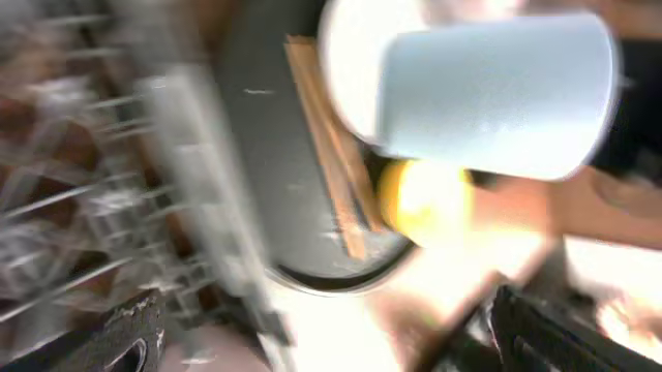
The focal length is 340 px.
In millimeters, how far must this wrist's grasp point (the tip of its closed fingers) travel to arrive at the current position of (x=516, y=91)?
106

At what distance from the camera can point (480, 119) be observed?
137 millimetres

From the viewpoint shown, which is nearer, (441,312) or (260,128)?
(260,128)

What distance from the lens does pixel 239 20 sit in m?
0.279

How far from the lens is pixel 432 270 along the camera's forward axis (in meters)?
0.517

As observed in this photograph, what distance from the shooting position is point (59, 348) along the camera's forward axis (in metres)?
0.062

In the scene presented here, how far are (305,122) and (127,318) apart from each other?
27.8 centimetres

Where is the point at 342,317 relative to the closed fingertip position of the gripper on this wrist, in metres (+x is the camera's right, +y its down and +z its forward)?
(0.014, 0.123, 0.306)

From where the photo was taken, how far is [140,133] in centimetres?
24.1

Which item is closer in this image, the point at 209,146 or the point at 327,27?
the point at 209,146

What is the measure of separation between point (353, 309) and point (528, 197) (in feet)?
1.744

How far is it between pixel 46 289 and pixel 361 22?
0.365 meters

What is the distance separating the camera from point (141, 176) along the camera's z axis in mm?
244

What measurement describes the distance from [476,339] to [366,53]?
1.608 feet

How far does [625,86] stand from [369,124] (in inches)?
9.81

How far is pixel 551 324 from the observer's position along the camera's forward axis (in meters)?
0.071

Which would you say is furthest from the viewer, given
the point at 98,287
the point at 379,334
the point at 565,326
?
the point at 379,334

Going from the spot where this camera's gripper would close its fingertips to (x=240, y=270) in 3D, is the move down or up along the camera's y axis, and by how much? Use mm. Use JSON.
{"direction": "down", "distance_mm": 25}

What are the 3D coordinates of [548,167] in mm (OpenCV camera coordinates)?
(92, -8, 142)

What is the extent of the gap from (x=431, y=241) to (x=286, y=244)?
20.1 centimetres

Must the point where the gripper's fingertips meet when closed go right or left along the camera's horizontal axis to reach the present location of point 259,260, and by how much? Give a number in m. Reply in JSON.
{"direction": "left", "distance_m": 0.045}

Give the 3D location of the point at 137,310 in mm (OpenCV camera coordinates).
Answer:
(-48, 30, 81)

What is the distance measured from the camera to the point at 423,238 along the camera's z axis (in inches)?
16.73

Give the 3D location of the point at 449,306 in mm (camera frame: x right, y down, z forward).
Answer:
(197, 201, 562)

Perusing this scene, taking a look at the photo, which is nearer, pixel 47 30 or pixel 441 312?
pixel 47 30

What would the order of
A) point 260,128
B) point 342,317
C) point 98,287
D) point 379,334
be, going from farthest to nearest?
point 379,334 > point 342,317 > point 260,128 > point 98,287

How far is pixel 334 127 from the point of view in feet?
1.185
